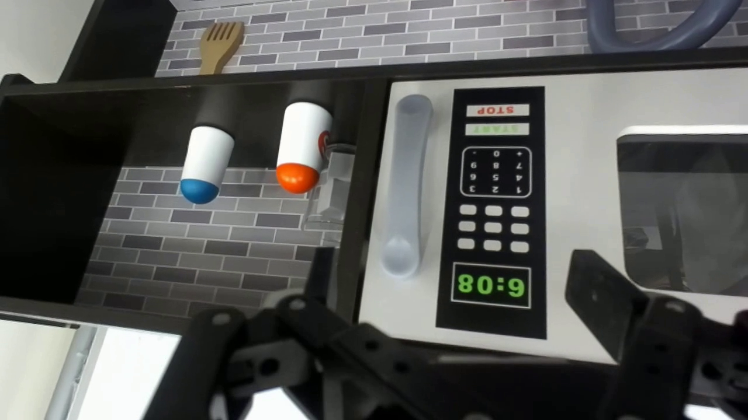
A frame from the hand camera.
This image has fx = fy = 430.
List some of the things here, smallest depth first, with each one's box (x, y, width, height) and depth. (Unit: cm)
- white orange shaker: [276, 102, 57, 92]; 28.1 cm
- clear plastic container: [302, 144, 53, 102]; 33.3 cm
- wooden fork: [199, 22, 45, 53]; 46.3 cm

